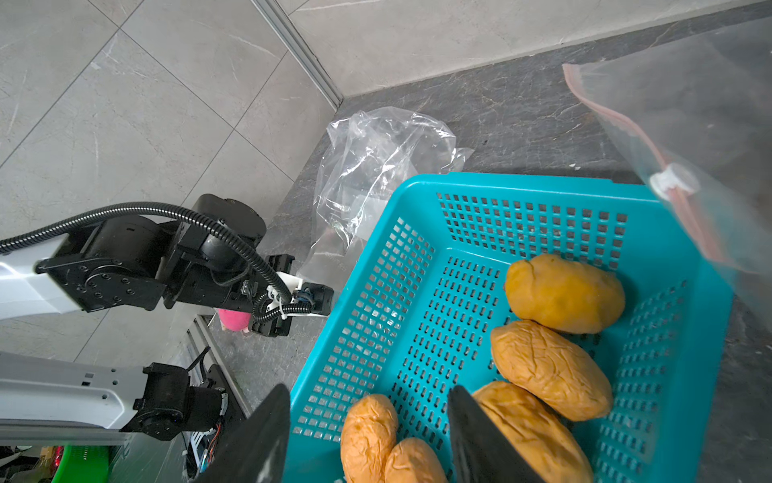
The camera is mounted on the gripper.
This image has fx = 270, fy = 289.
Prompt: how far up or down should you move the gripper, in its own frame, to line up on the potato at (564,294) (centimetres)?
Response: 4.6 centimetres down

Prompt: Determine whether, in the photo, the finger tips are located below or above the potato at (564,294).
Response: Below

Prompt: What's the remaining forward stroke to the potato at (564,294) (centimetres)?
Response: 11.8 centimetres

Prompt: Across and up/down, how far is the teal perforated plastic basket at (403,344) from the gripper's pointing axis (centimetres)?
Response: 3.8 centimetres to the right, 17.5 centimetres down

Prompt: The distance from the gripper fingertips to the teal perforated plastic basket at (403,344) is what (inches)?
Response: 10.3 inches

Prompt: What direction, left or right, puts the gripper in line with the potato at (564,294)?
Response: Right

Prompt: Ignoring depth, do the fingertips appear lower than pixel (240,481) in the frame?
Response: No

